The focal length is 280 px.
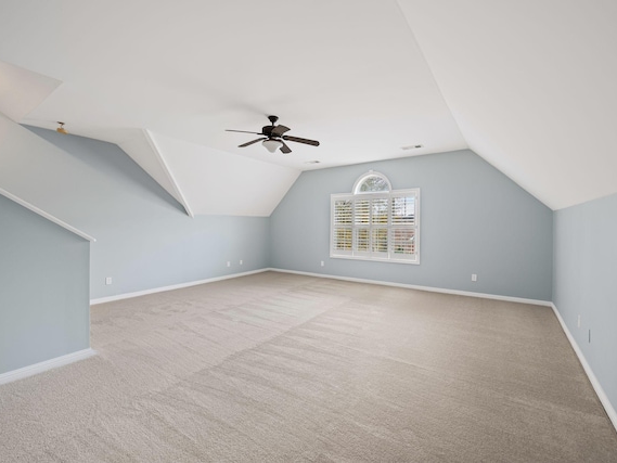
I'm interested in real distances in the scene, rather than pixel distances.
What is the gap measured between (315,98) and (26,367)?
12.1ft

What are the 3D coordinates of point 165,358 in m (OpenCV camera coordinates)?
(-1.41, 1.26, 2.83)

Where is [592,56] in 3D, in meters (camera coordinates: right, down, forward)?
(1.03, -0.63, 0.99)

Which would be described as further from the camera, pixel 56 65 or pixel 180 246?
pixel 180 246

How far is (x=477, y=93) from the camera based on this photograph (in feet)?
7.12

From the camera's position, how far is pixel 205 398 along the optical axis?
218cm

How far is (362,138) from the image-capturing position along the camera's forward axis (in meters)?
4.40

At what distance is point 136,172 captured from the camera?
5143mm

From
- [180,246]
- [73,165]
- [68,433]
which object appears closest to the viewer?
[68,433]

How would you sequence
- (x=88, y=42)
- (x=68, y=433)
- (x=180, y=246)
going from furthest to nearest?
(x=180, y=246) → (x=88, y=42) → (x=68, y=433)

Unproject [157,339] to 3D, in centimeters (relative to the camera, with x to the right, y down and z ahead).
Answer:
(-172, 124, 328)

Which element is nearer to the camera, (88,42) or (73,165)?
(88,42)

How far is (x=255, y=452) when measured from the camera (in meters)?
1.65

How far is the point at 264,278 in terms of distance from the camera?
6886mm

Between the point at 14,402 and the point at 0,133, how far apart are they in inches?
134

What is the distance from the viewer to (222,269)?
6775mm

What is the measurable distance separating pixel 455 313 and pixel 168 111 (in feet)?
15.6

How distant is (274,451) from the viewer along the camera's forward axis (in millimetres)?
1655

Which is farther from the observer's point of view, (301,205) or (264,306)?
(301,205)

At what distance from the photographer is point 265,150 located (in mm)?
5262

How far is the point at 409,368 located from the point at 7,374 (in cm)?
348

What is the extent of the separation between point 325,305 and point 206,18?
3917 mm

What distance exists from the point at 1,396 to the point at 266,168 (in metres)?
5.08
